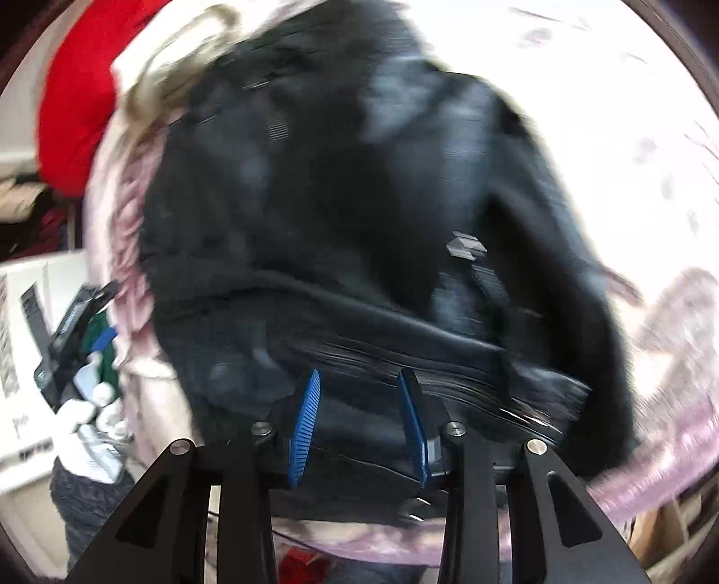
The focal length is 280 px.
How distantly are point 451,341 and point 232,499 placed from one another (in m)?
0.16

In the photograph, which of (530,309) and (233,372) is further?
(233,372)

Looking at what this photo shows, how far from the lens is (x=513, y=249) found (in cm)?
15.2

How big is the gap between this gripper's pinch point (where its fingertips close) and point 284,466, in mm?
69

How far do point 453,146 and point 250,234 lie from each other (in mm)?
182

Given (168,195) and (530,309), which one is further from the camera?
(168,195)

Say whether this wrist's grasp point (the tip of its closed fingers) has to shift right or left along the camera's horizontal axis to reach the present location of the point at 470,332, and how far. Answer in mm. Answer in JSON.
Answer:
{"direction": "right", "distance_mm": 73}

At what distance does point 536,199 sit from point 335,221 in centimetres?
14.2

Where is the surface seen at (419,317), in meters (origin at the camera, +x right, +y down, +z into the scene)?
(0.042, 0.008, 0.186)

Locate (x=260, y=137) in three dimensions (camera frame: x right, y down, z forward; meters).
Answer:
(-0.092, -0.160, 0.220)

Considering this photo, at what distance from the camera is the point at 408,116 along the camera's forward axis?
16.6 cm

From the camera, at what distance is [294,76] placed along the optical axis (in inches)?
7.89

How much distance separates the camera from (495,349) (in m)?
0.17

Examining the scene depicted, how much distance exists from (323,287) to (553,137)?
20.0 cm

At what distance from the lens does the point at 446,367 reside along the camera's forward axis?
182mm

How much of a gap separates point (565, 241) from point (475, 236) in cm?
6.0

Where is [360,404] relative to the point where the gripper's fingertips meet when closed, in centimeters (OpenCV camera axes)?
(0.2, 4.1, 7.8)

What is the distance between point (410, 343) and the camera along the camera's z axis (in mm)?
191

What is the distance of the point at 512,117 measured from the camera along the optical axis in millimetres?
135

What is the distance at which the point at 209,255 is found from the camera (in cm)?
25.7

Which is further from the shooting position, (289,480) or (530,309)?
(530,309)

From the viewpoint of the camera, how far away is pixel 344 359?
8.36 inches

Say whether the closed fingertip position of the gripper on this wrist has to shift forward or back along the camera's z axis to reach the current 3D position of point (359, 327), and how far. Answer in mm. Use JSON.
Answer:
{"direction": "forward", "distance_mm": 74}

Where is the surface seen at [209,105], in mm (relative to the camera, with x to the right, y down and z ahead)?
(-185, -251, 246)

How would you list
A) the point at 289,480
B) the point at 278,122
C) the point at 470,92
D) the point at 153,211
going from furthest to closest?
the point at 153,211, the point at 278,122, the point at 470,92, the point at 289,480

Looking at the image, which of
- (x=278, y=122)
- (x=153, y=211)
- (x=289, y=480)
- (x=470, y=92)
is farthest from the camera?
(x=153, y=211)

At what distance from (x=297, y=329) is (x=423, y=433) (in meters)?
0.17
